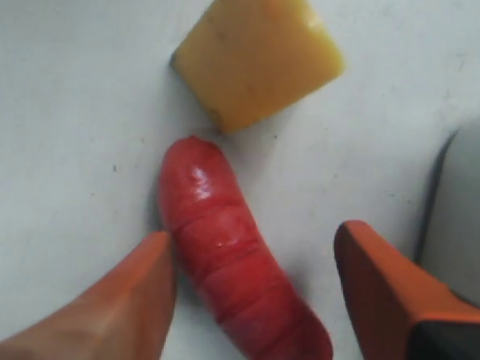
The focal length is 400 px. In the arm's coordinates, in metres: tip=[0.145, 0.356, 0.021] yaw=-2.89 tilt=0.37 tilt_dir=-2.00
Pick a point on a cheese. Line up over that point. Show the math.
Cheese: pixel (256, 49)
Where the gripper would land: (262, 261)
Gap right in the picture ≈ -0.007 m
Gap up in the picture ≈ 0.060 m
Picture right, in the arm's axes = (cos(yaw), sin(yaw)) = (cos(-2.89), sin(-2.89)) = (-0.969, -0.249)
Picture up, in the arm's axes = (-sin(yaw), cos(yaw)) = (0.249, -0.969)
Move = gap right · picture right + gap up · picture up = -0.007 · (-0.969, -0.249) + 0.060 · (0.249, -0.969) = (0.022, -0.056) m
Goal = tip + move = (0.145, 0.356) + (0.022, -0.056) = (0.167, 0.300) m
Length of the move = √(0.022² + (-0.056)²) = 0.060 m
Already lined up (within 0.02 m)? 0.060 ≥ 0.02, so no
